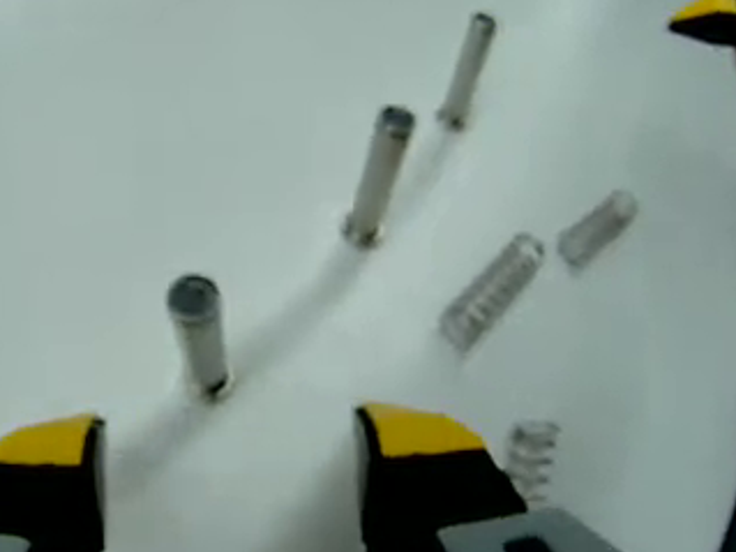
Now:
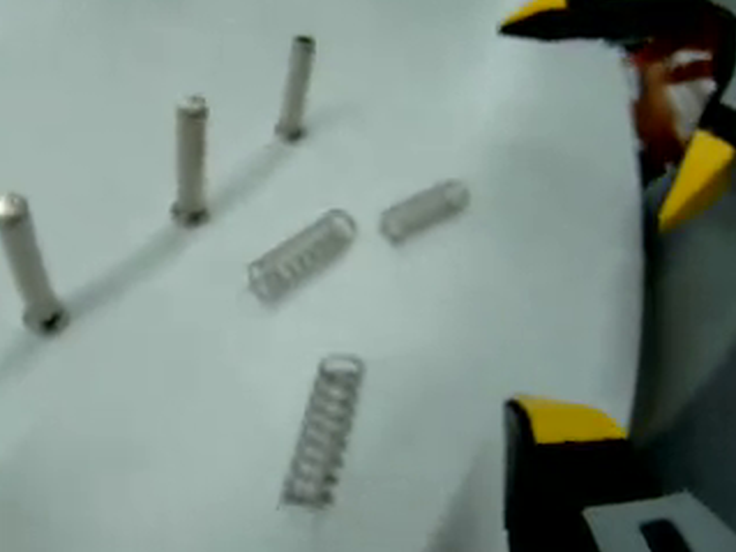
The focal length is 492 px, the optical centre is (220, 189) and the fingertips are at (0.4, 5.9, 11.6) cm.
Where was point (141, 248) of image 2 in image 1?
[311, 280]
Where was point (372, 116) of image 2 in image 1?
[528, 98]
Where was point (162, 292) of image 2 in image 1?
[345, 339]
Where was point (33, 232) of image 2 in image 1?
[219, 322]
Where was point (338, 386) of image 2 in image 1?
[532, 453]
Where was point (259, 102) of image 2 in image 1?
[394, 71]
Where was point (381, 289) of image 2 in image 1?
[566, 329]
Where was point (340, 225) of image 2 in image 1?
[529, 253]
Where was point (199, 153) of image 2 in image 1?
[393, 170]
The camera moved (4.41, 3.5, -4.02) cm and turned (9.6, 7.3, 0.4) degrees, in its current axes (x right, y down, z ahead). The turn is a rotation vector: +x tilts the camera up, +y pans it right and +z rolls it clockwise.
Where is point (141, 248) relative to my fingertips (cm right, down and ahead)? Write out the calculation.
Same point in image 1: (311, 280)
Lens distortion: small
Without the rotation = (311, 280) rotated by (-9.6, -7.3, -0.4) degrees = (251, 366)
Shift in y = 366 - 248 = 118 px
Pixels from centre = 366 - 189 = 177 px
Depth = (focal length * move down - pixels from centre * move ahead) / shift = (492 * 3.5 - 177 * (-4.02)) / 118 = (1722 - (-711.54)) / 118 = 2433.54 / 118 = 20.6 cm
Right of the camera = (x - centre x) * depth / focal length = (141 - 220) * 20.6 / 492 = -3.3 cm
Down from the camera = (y - centre y) * depth / focal length = (248 - 189) * 20.6 / 492 = 2.5 cm
Offset = (right, down, depth) - fingertips = (-3.3, 2.5, 20.6) - (0.4, 5.9, 11.6) = (-3.7, -3.4, 9.0) cm
Between the fingers? no
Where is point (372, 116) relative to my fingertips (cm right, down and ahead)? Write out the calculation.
Same point in image 1: (528, 98)
Lens distortion: too large to triangulate
Estimated depth ~ 29.7 cm
Right of the camera ~ 9.6 cm
Down from the camera ~ -4.6 cm
Offset = (right, down, depth) - fingertips = (9.6, -4.6, 29.7) - (0.4, 5.9, 11.6) = (9.2, -10.5, 18.1) cm
Between the fingers? no
